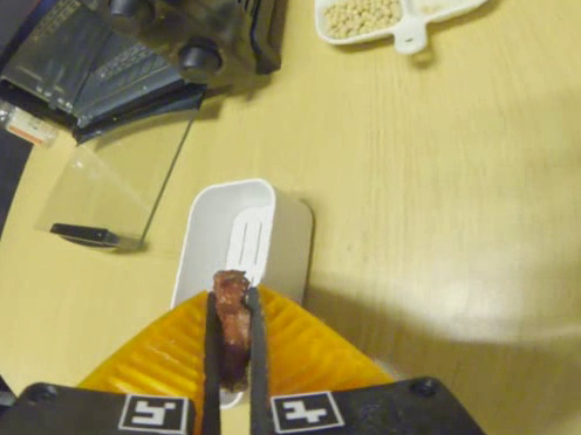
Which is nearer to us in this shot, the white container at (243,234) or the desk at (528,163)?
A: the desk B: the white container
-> A
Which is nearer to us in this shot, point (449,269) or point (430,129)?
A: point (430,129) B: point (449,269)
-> B
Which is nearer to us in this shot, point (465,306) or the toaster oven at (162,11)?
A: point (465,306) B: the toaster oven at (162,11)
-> A
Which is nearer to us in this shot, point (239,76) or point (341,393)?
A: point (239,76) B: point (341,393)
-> B
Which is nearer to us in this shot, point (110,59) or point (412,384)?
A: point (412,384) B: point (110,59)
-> A
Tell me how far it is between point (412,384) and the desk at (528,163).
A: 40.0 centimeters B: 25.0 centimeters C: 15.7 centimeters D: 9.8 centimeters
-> C
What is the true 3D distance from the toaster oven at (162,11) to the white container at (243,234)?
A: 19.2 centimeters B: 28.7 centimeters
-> A
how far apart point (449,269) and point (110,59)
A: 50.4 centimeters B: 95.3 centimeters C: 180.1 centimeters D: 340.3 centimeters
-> A
